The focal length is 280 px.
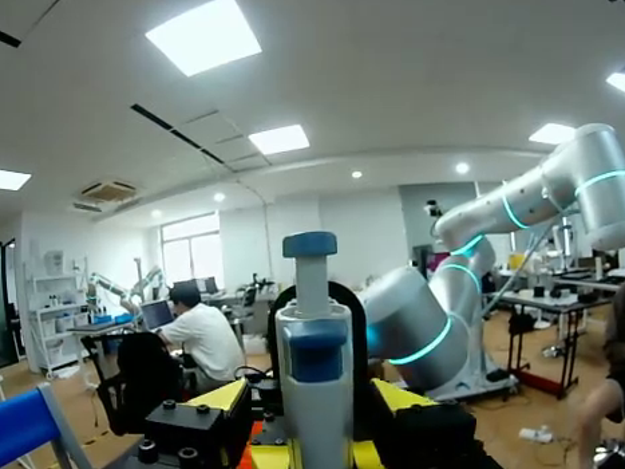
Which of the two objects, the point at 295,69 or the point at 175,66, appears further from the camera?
the point at 295,69

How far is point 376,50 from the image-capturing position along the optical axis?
5.823ft

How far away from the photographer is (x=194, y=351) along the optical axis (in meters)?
1.698

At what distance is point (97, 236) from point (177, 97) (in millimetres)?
3940

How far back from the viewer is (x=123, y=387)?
1.017 m

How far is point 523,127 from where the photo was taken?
8.994 feet

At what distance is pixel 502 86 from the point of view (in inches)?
78.93

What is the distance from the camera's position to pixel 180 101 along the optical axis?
2.053 m

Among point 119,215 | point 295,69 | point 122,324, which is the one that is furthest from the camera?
point 119,215

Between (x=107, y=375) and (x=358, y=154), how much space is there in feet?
12.103

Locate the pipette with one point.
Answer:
(317, 410)

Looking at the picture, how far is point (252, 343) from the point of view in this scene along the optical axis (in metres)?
3.742

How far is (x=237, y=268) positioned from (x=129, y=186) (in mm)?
2638

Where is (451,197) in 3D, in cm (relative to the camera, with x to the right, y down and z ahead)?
(281.3, -82.4, 528.4)

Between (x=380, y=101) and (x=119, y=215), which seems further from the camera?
(x=119, y=215)

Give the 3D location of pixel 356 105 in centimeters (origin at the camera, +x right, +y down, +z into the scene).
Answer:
(43.3, -129.4, 259.8)

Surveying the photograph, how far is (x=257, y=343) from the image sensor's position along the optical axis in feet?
12.270

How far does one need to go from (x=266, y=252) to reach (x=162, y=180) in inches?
96.10
